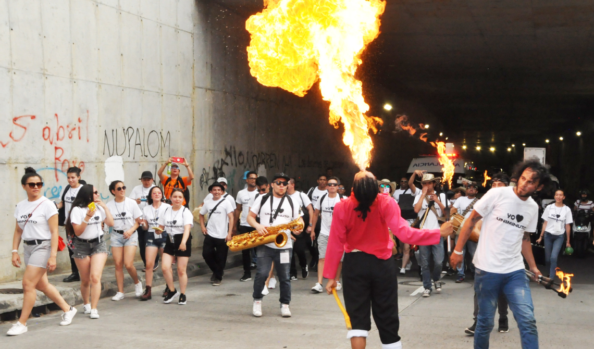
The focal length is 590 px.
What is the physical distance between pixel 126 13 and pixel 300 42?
3413mm

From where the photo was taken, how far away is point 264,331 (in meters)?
6.83

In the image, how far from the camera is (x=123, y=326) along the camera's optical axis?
7039mm

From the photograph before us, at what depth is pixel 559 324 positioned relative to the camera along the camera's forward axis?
7102mm

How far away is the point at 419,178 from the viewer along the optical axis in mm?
18969

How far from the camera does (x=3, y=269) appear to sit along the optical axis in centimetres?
899

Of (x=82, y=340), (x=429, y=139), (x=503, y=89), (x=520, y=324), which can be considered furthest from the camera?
(x=429, y=139)

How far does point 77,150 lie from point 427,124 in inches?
1127

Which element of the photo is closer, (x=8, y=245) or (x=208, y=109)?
(x=8, y=245)

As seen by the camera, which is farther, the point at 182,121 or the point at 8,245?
the point at 182,121

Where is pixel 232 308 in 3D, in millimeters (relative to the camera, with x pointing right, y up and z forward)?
(-907, -1875, 8242)

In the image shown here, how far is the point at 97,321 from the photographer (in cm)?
730

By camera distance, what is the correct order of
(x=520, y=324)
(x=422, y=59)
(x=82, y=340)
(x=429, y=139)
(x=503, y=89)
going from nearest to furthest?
(x=520, y=324), (x=82, y=340), (x=422, y=59), (x=503, y=89), (x=429, y=139)

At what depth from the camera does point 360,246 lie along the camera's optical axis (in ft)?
15.6

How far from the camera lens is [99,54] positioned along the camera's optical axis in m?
10.7

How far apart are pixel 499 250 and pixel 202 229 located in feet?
20.8

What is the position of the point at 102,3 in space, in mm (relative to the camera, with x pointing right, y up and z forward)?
(-3558, 3129, 10781)

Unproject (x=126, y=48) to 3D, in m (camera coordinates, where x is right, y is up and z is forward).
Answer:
(-3.27, 2.43, 11.35)

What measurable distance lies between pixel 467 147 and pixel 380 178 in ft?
171

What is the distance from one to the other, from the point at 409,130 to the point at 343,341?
86.6 ft

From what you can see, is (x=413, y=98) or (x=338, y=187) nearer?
(x=338, y=187)

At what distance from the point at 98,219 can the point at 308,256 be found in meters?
7.50

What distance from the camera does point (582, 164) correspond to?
127 feet
